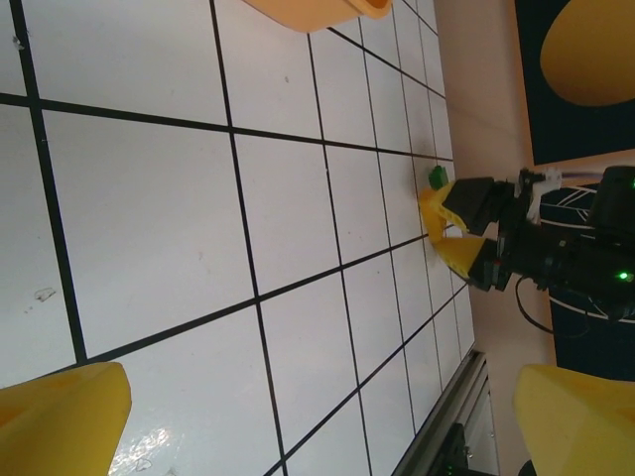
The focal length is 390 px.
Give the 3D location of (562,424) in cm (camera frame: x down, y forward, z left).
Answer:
(3.7, 7.7, -4.9)

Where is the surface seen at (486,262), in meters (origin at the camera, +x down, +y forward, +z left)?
(0.024, 0.427, -0.187)

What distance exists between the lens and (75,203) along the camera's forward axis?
0.15 meters

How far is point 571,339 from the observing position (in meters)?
0.62

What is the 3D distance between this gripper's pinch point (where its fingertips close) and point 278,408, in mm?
162

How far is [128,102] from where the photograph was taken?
0.571 feet

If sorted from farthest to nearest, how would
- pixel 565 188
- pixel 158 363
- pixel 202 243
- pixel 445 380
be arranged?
pixel 565 188 → pixel 445 380 → pixel 202 243 → pixel 158 363

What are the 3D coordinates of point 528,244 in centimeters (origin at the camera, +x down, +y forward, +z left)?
(0.4, 39.3, -21.4)

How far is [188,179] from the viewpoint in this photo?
0.647 feet

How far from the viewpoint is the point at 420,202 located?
1.569 ft

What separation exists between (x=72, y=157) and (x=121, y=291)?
0.187 feet

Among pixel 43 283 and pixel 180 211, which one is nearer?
pixel 43 283

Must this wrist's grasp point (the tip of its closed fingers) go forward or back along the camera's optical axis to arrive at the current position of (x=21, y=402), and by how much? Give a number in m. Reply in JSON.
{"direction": "back", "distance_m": 0.022}

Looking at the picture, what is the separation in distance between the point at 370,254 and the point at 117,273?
0.773 feet

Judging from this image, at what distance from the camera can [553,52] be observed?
0.59 meters

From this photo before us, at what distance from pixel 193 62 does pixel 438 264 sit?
1.334ft

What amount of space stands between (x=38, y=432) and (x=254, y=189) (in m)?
0.18

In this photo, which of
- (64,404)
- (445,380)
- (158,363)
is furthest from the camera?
(445,380)

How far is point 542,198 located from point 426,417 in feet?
1.31

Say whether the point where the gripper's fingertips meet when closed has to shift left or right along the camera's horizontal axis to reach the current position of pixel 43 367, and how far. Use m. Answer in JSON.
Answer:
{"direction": "left", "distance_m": 0.098}

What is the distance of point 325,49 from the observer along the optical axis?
1.058ft

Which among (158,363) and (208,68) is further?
(208,68)

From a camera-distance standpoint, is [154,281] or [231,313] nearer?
[154,281]

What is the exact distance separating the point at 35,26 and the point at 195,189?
8.9 cm

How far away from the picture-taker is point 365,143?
0.37m

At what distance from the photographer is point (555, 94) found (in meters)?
0.59

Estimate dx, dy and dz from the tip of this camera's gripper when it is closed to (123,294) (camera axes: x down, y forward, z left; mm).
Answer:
(-11, 71, 83)
